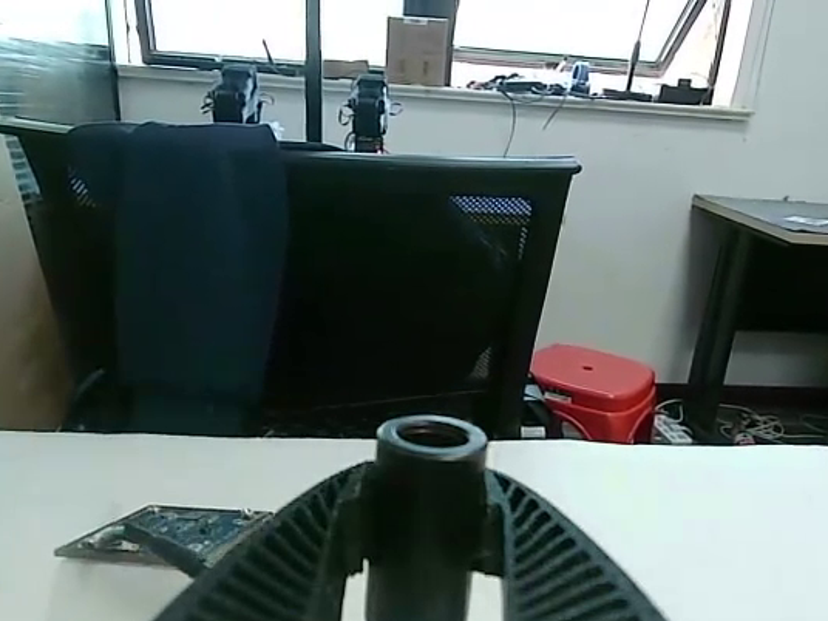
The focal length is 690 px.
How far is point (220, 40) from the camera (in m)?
2.609
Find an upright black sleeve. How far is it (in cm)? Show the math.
Pixel: (425, 542)
Opposite edges: (366, 531), (482, 531)
Size in the image = 482 - 366 = 116 px
Actual size ≈ 2.2 cm
Distance from the camera = focal length · actual size / size in the image = 690 · 2.2 / 116 = 13.1 cm
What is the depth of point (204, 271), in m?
0.626
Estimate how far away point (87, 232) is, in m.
0.695
